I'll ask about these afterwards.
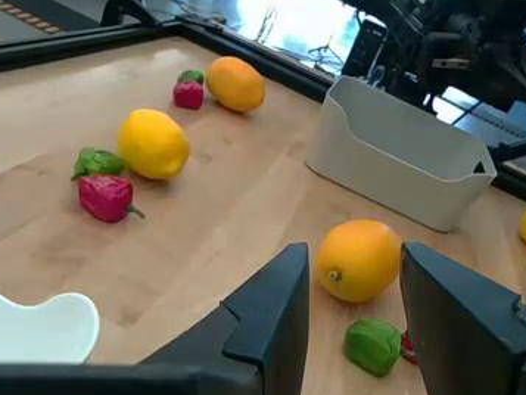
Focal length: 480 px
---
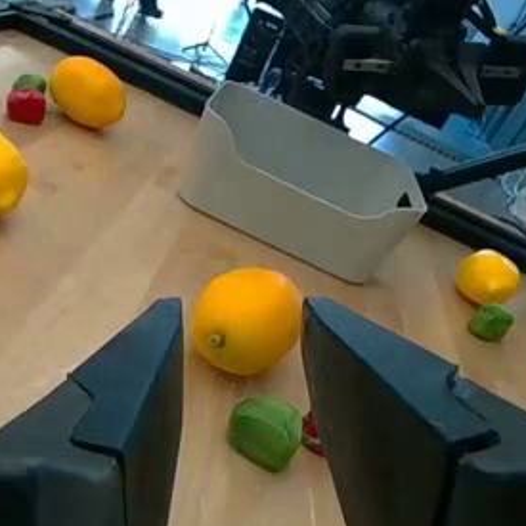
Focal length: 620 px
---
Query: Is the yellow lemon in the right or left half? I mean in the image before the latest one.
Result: left
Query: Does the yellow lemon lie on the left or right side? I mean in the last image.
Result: right
